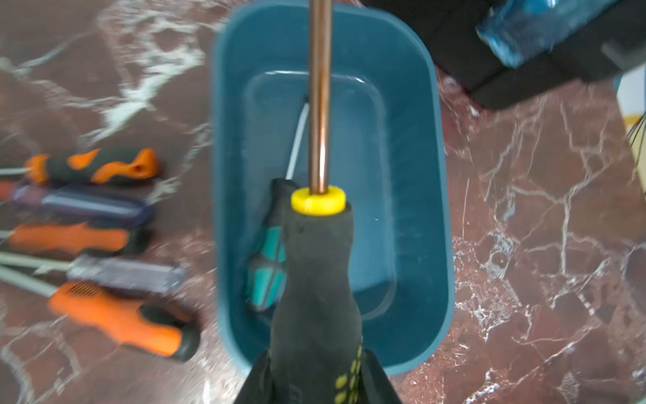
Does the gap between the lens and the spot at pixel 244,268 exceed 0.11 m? Yes
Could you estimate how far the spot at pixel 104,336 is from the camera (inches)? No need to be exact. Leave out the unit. 8
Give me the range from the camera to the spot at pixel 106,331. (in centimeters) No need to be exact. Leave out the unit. 20
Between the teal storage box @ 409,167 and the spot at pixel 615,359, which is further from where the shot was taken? spot at pixel 615,359
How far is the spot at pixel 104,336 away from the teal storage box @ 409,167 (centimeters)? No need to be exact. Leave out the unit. 27
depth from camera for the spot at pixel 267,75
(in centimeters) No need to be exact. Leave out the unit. 24
